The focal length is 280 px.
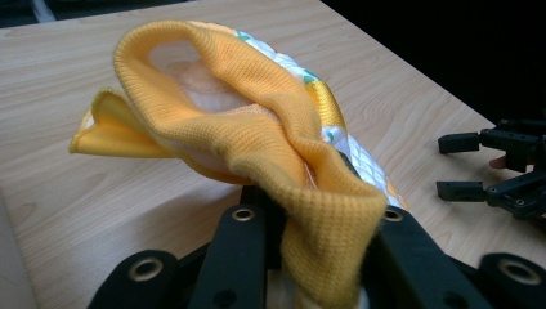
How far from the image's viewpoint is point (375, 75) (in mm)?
416

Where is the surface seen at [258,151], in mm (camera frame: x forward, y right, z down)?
(80, -4, -1)

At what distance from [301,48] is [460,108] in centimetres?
25.2

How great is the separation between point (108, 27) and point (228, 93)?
0.345 meters

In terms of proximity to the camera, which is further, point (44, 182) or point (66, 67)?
point (66, 67)

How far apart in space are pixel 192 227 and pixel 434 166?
27.6 cm

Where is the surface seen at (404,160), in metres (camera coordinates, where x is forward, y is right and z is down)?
(0.321, 0.152, 0.006)

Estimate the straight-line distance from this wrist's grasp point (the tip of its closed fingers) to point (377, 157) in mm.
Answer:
228

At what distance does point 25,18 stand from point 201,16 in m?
1.446

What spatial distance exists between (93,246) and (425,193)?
1.016ft

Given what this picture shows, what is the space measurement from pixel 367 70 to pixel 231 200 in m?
0.300

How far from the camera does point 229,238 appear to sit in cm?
6.4

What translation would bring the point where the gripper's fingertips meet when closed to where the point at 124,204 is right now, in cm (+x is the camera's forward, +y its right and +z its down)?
(11.0, -12.9, 3.2)

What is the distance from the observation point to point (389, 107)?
375mm

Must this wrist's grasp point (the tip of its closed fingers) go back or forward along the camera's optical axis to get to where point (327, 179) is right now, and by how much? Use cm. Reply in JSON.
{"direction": "back", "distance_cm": 3.8}

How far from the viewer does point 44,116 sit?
25.5cm

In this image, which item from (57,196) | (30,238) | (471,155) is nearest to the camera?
(30,238)

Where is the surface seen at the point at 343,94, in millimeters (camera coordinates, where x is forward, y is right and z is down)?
(370, 93, -80)

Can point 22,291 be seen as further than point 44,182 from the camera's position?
No

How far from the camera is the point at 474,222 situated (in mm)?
289

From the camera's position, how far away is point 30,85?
27.1 cm

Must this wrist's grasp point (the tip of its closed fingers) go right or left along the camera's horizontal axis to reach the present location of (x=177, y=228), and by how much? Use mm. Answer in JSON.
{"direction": "left", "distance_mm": 86}

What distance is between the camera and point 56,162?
0.231 m

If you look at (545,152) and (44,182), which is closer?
(44,182)

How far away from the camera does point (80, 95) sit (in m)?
0.277

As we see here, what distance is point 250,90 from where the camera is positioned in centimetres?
9.1

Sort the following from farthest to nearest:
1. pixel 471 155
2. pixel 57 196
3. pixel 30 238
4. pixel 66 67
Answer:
pixel 471 155, pixel 66 67, pixel 57 196, pixel 30 238
